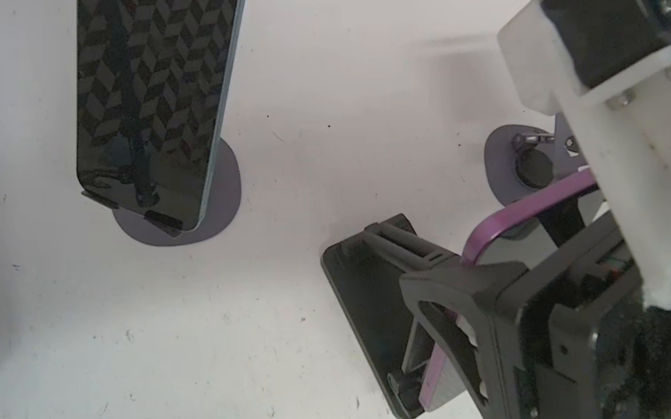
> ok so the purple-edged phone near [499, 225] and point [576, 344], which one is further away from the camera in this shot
the purple-edged phone near [499, 225]
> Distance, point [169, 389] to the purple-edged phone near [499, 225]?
21.3 cm
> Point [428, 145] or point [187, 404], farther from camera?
point [428, 145]
